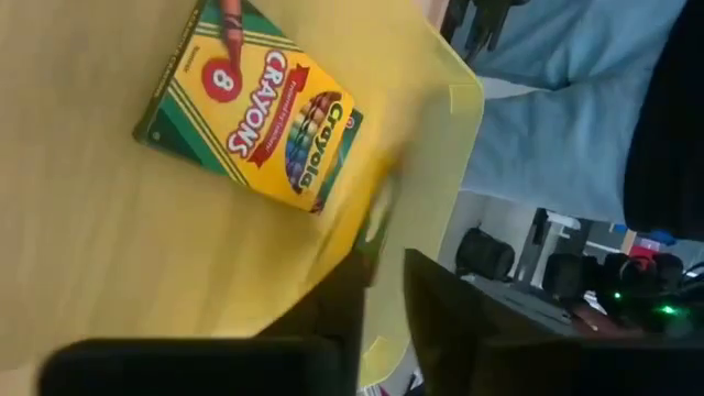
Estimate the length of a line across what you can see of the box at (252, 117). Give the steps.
Actual size ≈ 7.2 cm
Edges: (227, 173), (288, 39)
Size in the image = √((288 - 227)² + (173 - 39)²) = 147 px
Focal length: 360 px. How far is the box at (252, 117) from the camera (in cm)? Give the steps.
Depth = focal length · actual size / size in the image = 360 · 7.2 / 147 = 17.6 cm
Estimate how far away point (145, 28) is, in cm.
13.3
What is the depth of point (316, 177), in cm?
20.6
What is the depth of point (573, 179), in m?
0.50
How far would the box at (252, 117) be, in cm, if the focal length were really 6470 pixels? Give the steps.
Depth = focal length · actual size / size in the image = 6470 · 7.2 / 147 = 316.9 cm
